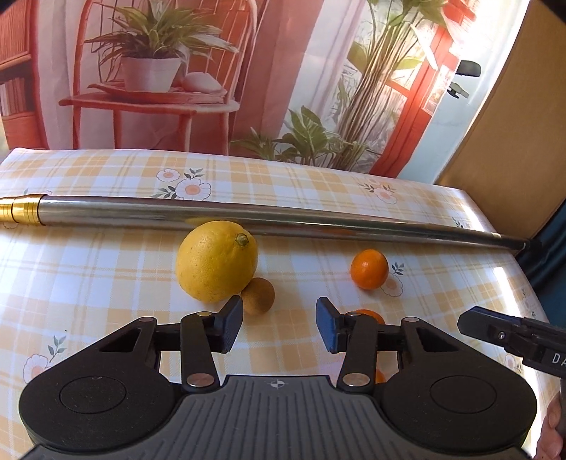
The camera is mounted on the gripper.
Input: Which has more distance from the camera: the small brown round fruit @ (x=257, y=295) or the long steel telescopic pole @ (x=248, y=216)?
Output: the long steel telescopic pole
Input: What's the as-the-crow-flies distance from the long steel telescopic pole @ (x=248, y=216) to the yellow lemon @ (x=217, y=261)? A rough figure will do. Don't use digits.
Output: eight centimetres
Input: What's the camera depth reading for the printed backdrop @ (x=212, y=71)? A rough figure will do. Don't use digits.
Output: forty-eight centimetres
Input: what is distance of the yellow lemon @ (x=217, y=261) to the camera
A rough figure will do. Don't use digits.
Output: sixteen centimetres
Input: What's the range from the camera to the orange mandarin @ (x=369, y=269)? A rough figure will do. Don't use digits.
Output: twenty-two centimetres
